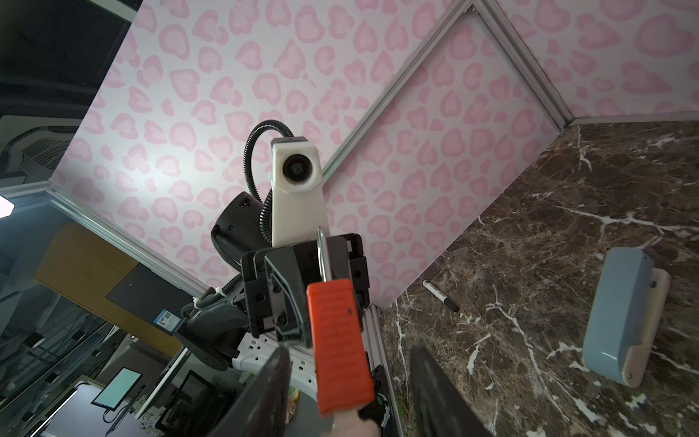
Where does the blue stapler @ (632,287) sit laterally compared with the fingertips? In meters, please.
right 0.34 meters

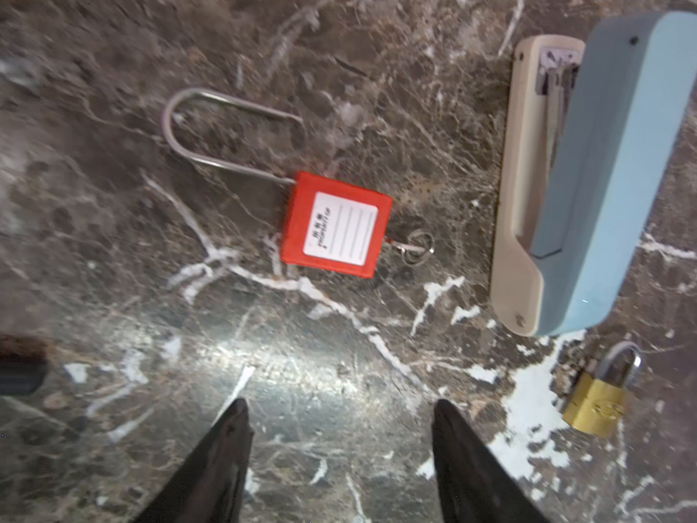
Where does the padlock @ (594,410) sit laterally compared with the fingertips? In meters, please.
right 0.19 meters

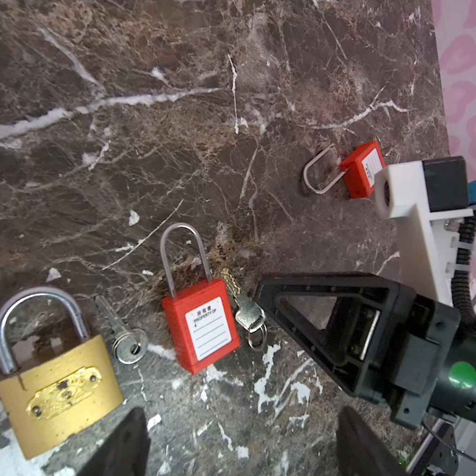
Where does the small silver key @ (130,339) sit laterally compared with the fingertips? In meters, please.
left 0.06 meters

